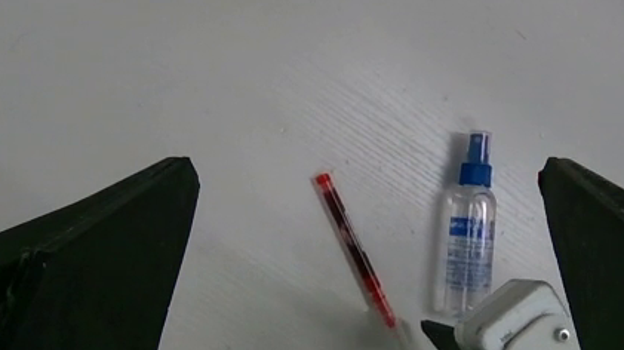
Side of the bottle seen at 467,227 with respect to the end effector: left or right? right
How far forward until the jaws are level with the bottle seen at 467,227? 4.2 inches
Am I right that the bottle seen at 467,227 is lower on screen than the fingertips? yes
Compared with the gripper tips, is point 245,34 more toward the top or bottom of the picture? top
